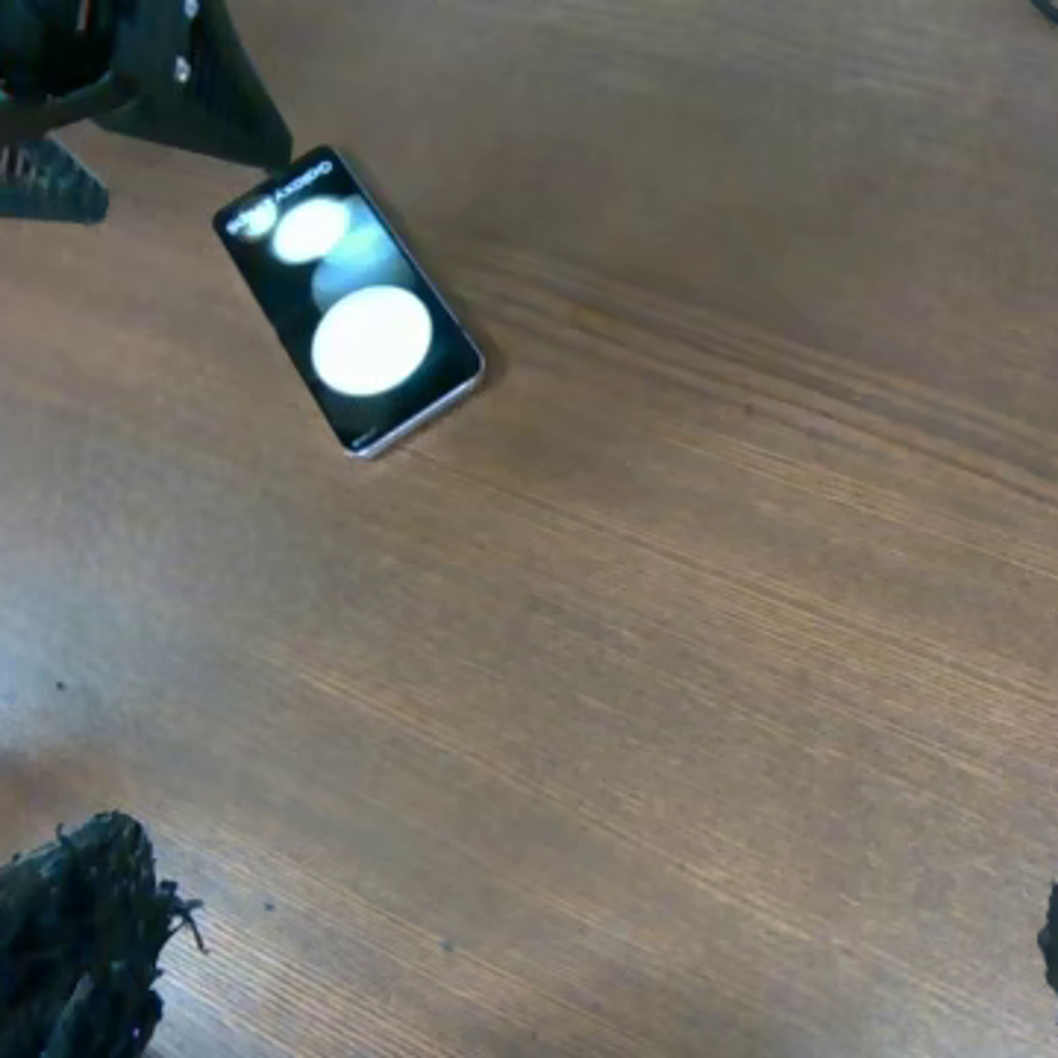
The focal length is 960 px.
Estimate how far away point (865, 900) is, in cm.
32.2
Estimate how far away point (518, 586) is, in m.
0.38
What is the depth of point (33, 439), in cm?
45.0
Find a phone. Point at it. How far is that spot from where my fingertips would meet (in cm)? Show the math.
Where the fingertips would meet: at (615, 877), depth: about 9.5 cm
Phone: at (380, 348), depth: about 42.5 cm
Forward = object depth - fingertip depth = 42.5 - 9.5 = 33.0 cm
Right of the fingertips: about -10.5 cm
Down from the fingertips: about -11.4 cm
Straight-line distance = sqrt(forward^2 + right^2 + down^2) = sqrt(33.0^2 + (-10.5)^2 + (-11.4)^2) = 36.5 cm
